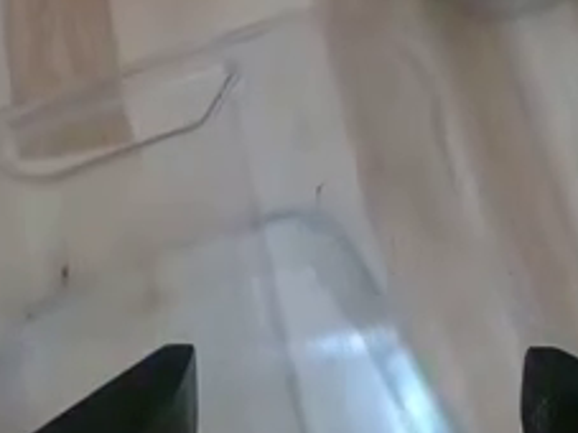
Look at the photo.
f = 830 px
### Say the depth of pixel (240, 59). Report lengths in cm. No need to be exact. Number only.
36

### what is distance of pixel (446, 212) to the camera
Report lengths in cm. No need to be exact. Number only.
33

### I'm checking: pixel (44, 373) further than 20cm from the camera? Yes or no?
yes

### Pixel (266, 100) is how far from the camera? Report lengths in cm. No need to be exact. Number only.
35

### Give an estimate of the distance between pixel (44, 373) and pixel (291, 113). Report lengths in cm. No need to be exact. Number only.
14

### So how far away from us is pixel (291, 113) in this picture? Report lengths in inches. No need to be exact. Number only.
14

